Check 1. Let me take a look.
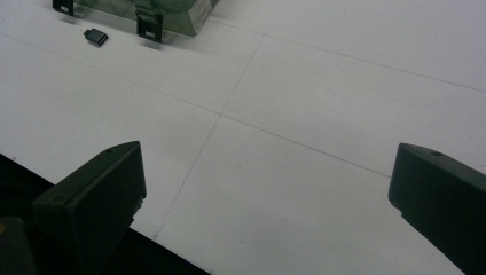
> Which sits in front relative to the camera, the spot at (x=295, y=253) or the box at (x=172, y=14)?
the spot at (x=295, y=253)
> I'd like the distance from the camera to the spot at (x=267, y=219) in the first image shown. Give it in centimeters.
18 cm
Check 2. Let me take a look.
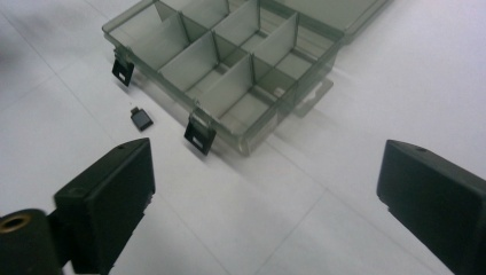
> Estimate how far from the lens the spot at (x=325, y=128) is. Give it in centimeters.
21 cm
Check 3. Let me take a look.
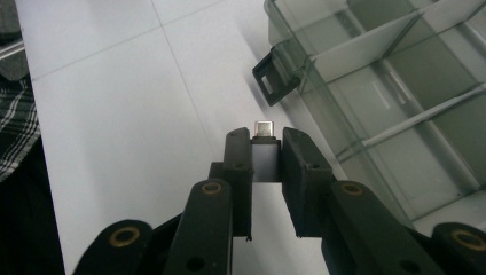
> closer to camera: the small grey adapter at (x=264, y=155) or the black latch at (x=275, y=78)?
the small grey adapter
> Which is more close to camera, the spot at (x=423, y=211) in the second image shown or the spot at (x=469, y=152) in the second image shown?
the spot at (x=423, y=211) in the second image shown
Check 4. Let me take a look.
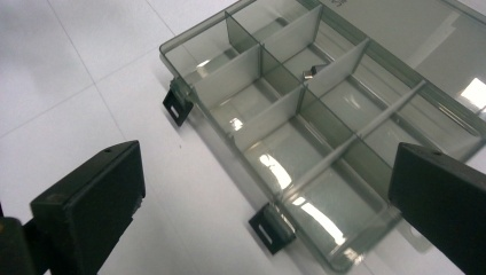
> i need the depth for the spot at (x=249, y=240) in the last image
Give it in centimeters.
17 cm
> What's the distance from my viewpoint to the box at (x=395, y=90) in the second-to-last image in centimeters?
16 cm
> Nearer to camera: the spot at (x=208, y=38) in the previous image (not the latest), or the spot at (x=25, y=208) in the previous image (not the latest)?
the spot at (x=208, y=38) in the previous image (not the latest)
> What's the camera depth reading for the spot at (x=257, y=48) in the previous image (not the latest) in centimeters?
18 cm
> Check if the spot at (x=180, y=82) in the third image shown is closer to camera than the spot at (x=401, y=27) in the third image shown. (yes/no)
no
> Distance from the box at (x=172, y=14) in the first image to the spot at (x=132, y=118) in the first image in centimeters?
10 cm
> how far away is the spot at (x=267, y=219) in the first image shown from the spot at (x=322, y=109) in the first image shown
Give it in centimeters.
10 cm
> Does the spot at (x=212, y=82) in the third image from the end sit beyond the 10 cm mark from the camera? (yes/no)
yes
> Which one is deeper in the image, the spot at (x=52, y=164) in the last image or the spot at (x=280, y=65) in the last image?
the spot at (x=52, y=164) in the last image
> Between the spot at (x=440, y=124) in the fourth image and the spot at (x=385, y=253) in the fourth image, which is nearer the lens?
the spot at (x=385, y=253) in the fourth image
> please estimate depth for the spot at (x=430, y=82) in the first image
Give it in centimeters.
20 cm
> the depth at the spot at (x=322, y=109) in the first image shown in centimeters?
21 cm
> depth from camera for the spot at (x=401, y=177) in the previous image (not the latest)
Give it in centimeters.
14 cm
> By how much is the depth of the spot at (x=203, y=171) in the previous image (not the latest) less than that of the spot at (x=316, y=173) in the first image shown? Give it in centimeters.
3 cm
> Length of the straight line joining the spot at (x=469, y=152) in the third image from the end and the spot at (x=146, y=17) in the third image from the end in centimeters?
33 cm
